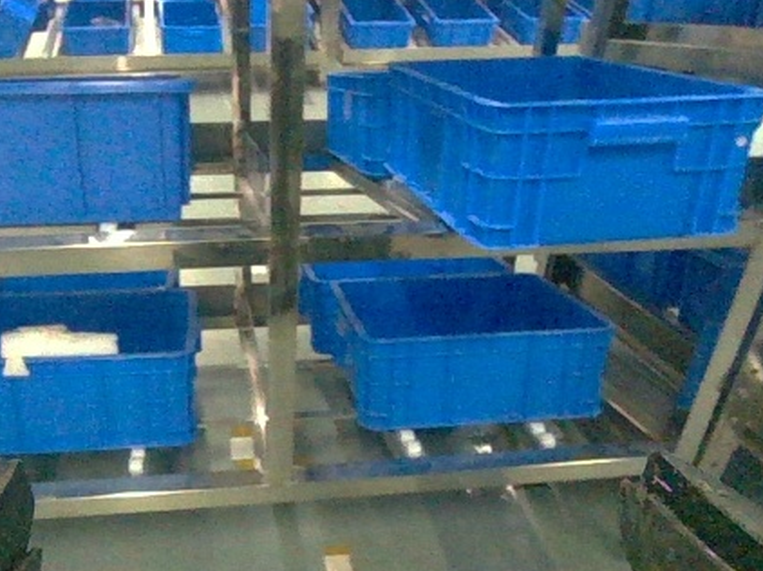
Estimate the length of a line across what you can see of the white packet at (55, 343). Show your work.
Actual size ≈ 15.6 cm
Endpoints: (1, 357), (103, 332)
Size in the image = sqrt((103 - 1)^2 + (357 - 332)^2) = 105 px
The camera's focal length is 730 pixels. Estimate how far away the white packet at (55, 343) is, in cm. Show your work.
Depth = focal length * actual size / size in the image = 730 * 15.6 / 105 = 108.5 cm
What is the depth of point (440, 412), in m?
1.235
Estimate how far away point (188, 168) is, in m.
0.950
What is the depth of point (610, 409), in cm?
137.8
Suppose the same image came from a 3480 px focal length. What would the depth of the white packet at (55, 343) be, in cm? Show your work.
Depth = focal length * actual size / size in the image = 3480 * 15.6 / 105 = 517.0 cm
